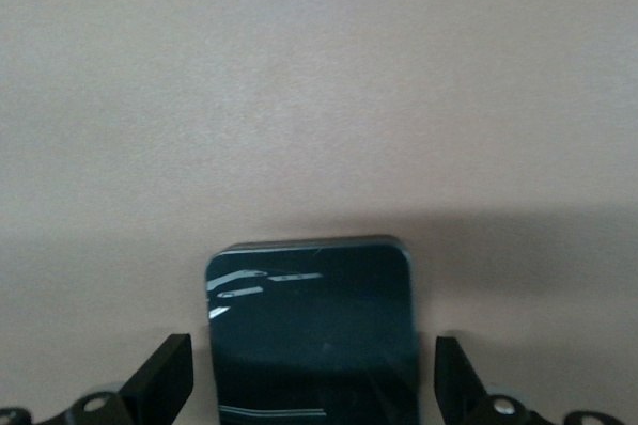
Q: which direction should the robot hand go, and how much, to face the black phone at pixel (311, 332) straight on
A: left 0.1 cm; up 1.6 cm
